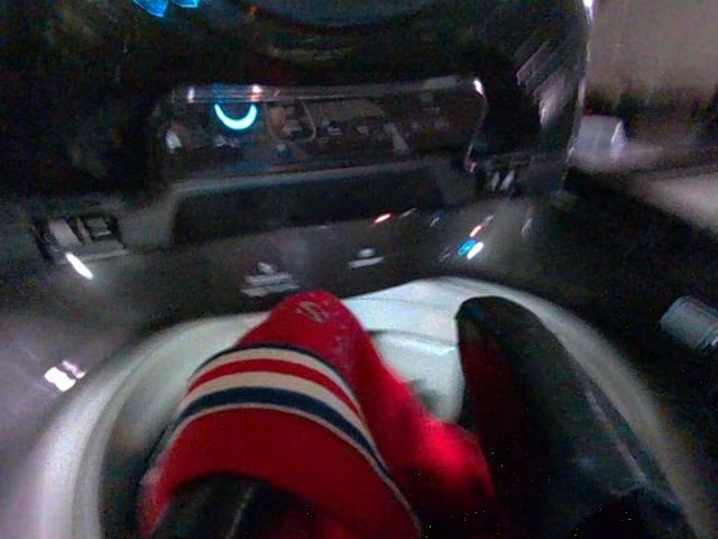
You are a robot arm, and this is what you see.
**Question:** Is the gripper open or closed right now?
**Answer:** Can't tell, jaws aren't clearly visible

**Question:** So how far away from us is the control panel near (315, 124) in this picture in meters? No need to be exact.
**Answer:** 0.35

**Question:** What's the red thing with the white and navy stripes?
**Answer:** It's a piece of red fabric, probably clothing, with a striped band.

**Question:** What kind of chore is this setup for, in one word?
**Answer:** Laundry

